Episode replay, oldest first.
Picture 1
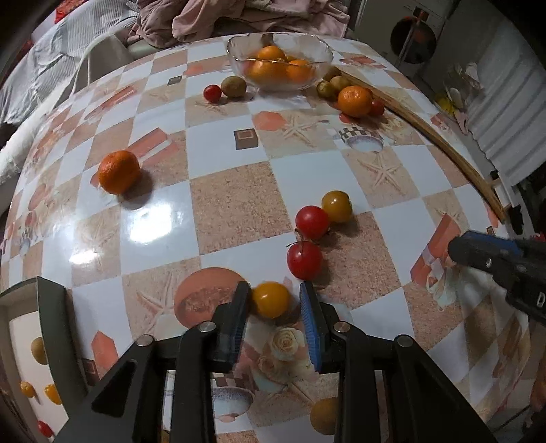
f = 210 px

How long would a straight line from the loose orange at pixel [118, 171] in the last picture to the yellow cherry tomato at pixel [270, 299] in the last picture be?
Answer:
about 14.6 centimetres
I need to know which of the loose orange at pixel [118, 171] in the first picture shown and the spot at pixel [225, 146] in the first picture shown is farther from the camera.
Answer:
the spot at pixel [225, 146] in the first picture shown
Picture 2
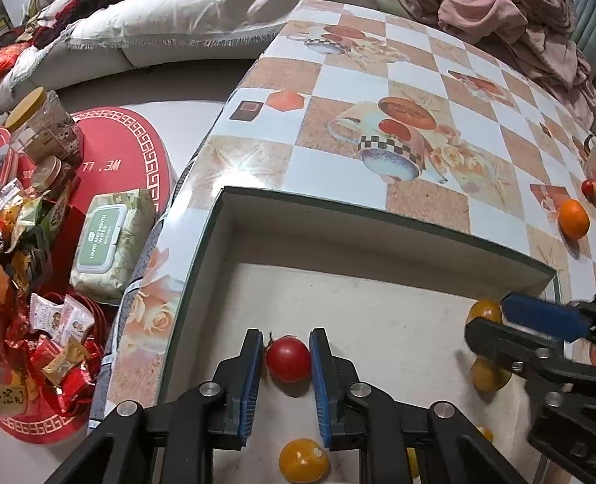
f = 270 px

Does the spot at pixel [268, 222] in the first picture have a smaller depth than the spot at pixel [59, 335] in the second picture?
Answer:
yep
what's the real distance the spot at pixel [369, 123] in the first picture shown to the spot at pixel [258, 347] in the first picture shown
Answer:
about 23.6 centimetres
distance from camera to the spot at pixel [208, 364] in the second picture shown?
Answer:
about 12.0 centimetres
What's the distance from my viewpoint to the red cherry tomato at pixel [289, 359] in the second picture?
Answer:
about 10.9 centimetres
